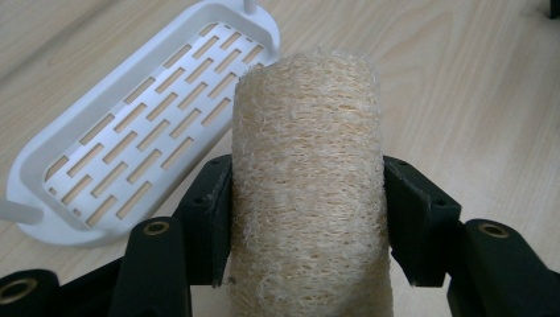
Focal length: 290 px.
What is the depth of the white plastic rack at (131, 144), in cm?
14.5
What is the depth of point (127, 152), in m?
0.15
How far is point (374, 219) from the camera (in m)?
0.07
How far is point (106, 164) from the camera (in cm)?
15.0
